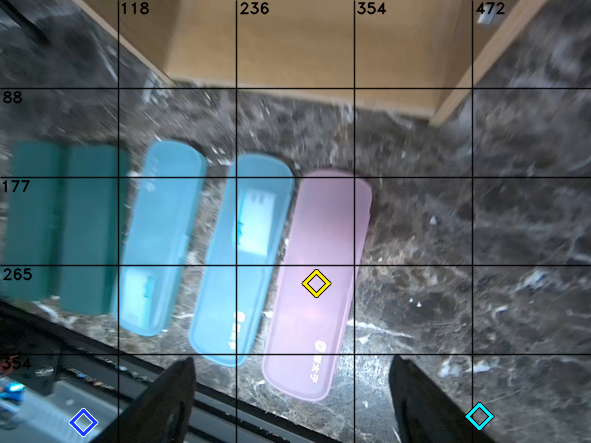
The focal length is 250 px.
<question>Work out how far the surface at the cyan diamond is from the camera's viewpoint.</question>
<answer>23.4cm</answer>
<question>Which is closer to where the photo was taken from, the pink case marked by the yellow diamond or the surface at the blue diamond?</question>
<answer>the pink case marked by the yellow diamond</answer>
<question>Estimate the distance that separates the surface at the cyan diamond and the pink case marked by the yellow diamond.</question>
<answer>18.8cm</answer>
